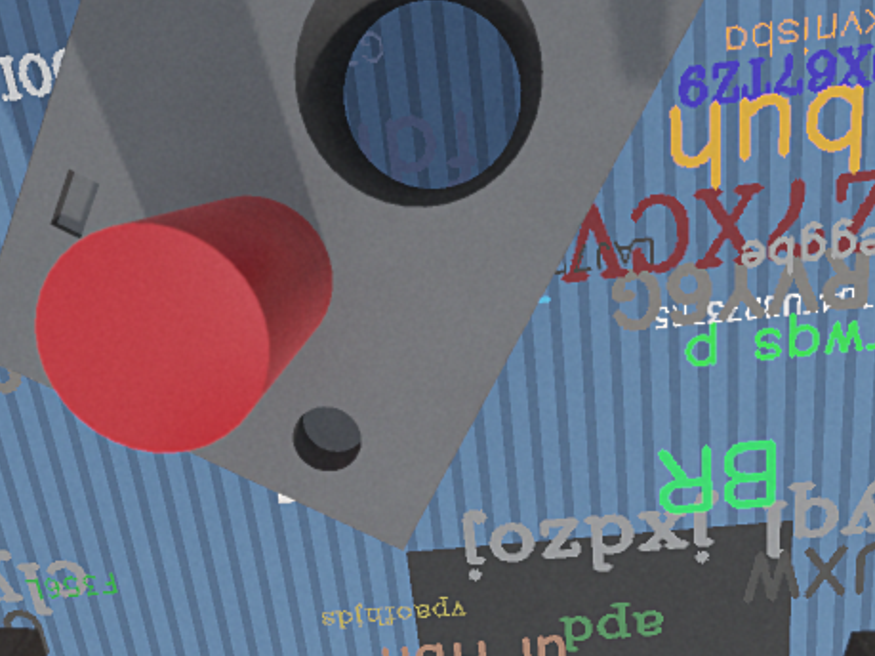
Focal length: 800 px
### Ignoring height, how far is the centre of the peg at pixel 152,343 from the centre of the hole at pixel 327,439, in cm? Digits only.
4.2

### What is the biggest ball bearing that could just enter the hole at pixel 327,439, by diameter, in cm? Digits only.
1.7

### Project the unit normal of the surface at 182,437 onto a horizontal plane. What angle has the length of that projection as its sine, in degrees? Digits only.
0

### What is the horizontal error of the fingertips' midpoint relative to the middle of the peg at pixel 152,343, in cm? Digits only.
6.2

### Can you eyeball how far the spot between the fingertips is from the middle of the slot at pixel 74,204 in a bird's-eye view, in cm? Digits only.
10.3

